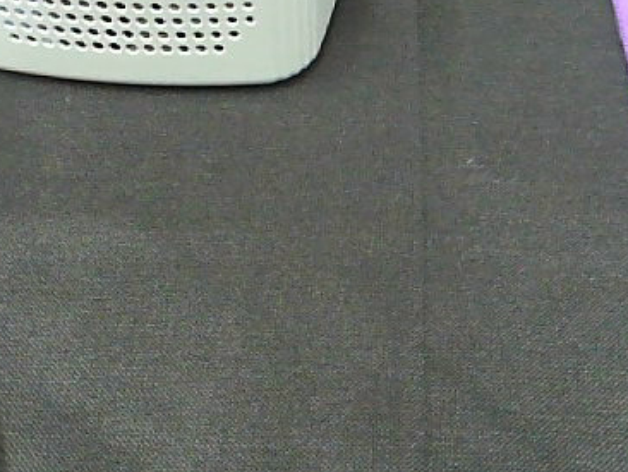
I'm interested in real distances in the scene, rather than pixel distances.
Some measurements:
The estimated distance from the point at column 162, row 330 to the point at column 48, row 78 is 201 millimetres.
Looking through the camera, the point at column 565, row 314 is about 419 millimetres away.
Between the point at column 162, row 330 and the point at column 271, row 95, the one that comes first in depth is the point at column 162, row 330.
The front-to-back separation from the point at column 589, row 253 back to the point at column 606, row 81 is 78 millimetres.
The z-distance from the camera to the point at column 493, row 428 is 381 millimetres.
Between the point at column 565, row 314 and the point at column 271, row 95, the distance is 220 millimetres.
